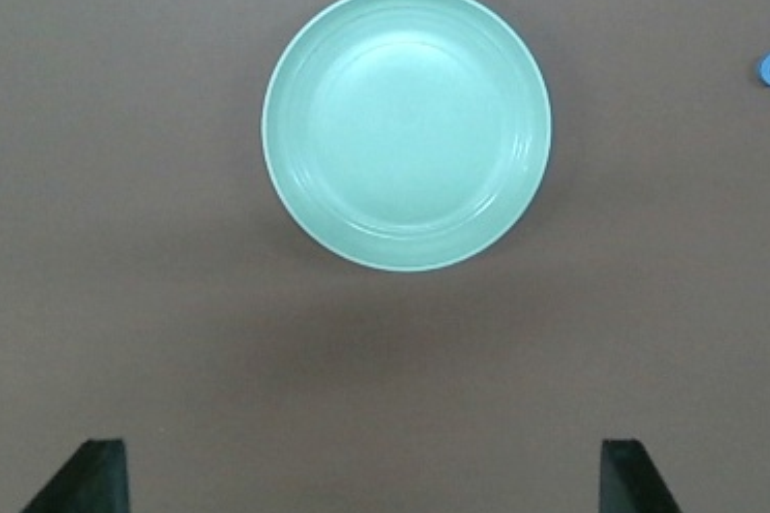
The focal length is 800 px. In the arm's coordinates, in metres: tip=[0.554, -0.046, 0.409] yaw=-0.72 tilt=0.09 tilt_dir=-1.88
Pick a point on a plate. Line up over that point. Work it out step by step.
Plate: pixel (406, 114)
Going straight down, the gripper lands at: (381, 144)
Gap right in the picture: about 0.019 m
Gap up in the picture: about 0.021 m
Picture right, in the arm's axes = (cos(yaw), sin(yaw)) = (cos(-0.72), sin(-0.72)) = (0.752, -0.659)
Picture up, in the arm's axes = (-sin(yaw), cos(yaw)) = (0.659, 0.752)
Move = gap right * picture right + gap up * picture up = 0.019 * (0.752, -0.659) + 0.021 * (0.659, 0.752) = (0.028, 0.003) m
Goal = tip + move = (0.554, -0.046) + (0.028, 0.003) = (0.582, -0.043) m
Distance to move = sqrt(0.028^2 + 0.003^2) = 0.028 m
Lined up before moving (within 0.02 m)? 0.028 >= 0.02, so no
